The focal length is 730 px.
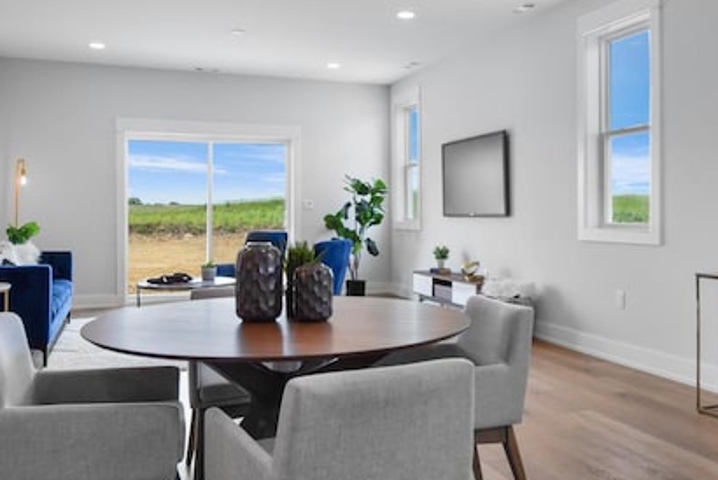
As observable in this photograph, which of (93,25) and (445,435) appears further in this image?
(93,25)

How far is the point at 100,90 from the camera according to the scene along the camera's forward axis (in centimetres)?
782

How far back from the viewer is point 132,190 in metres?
8.12

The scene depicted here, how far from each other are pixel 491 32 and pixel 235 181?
3.64m

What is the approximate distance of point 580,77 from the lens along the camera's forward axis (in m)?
4.99

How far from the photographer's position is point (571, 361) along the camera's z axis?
15.6 ft

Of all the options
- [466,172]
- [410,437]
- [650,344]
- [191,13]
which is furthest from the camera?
[466,172]

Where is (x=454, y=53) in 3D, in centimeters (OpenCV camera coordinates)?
(92, -179, 688)

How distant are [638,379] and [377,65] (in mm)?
4485

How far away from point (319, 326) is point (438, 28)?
4.41 m

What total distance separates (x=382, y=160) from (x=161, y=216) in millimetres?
2589

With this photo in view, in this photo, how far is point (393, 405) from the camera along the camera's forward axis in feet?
4.76

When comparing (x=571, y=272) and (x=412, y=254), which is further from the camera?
(x=412, y=254)

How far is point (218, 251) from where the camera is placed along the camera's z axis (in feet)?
27.7

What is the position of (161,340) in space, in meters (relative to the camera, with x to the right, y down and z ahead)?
(-0.50, 0.25, 1.92)

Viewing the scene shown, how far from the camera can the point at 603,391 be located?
3.99 meters

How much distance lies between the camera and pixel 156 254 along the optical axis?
8256 mm

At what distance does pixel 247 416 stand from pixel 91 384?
1.59 feet

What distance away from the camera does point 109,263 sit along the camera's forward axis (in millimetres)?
7879

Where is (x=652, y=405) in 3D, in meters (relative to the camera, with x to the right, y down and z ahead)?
(1.52, 0.86, 3.69)

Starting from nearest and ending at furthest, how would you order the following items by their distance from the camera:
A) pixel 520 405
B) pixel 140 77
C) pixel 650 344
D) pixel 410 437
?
pixel 410 437 → pixel 520 405 → pixel 650 344 → pixel 140 77

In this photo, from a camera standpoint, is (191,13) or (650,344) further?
(191,13)

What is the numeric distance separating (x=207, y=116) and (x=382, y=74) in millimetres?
1977
